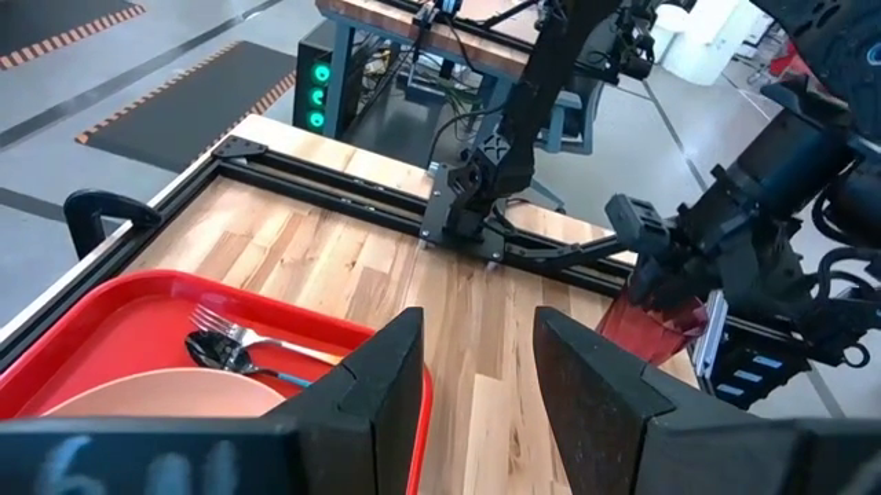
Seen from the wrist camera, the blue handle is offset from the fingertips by 17.0 centimetres to the left.
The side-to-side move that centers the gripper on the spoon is 22.9 centimetres to the left.
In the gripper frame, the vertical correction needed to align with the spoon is 18.3 centimetres down.
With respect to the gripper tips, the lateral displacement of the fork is 26.1 centimetres to the left.
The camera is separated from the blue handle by 44.7 centimetres.
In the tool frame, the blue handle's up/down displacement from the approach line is 21.7 centimetres down.
